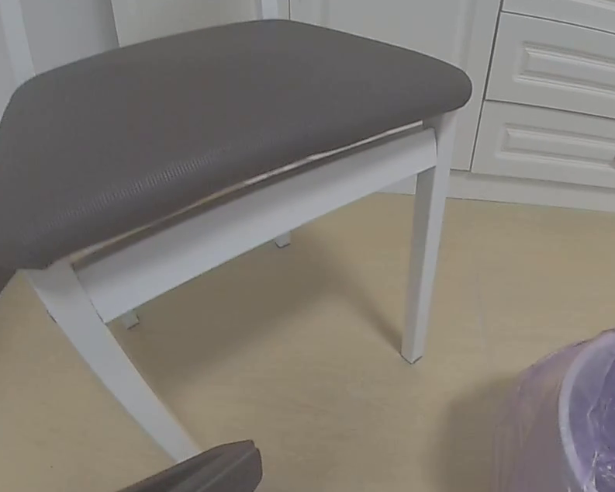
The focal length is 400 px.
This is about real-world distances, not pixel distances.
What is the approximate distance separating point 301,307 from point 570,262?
0.566 metres

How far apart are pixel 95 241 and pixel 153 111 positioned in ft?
0.397

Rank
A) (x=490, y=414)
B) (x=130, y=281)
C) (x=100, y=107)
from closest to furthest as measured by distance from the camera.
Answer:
1. (x=130, y=281)
2. (x=100, y=107)
3. (x=490, y=414)

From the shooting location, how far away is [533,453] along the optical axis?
0.956 feet

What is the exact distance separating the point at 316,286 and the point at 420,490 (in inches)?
15.77

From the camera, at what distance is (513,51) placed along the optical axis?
2.173 ft

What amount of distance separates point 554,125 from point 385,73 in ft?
2.084

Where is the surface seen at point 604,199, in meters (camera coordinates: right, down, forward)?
(0.737, -0.125, 0.823)

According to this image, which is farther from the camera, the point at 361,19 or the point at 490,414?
the point at 361,19

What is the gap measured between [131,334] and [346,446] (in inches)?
16.59

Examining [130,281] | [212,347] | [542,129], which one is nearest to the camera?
[130,281]

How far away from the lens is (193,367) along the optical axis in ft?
2.108

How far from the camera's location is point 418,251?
463 millimetres

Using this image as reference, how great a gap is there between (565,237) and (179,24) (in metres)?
0.962

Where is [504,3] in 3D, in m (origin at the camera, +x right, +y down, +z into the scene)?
(0.335, -0.460, 0.613)

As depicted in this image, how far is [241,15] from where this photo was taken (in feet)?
2.462

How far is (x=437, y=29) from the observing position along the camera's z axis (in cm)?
68.4

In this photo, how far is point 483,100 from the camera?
29.57 inches

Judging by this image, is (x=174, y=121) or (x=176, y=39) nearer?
(x=174, y=121)

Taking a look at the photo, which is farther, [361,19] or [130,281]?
[361,19]

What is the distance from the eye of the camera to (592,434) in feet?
1.025

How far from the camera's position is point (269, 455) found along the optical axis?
52.0 centimetres

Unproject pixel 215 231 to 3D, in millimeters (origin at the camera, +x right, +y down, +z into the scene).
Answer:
(-61, -9, 273)
